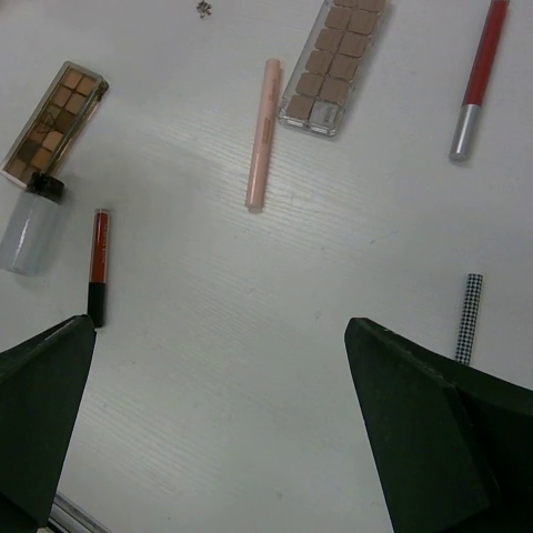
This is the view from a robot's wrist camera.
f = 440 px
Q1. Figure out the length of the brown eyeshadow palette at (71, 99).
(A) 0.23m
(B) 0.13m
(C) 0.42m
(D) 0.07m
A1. B

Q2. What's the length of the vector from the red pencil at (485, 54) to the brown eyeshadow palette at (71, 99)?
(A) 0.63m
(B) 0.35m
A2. B

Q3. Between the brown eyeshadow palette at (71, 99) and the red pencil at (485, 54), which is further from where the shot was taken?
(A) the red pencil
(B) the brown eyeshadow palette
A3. B

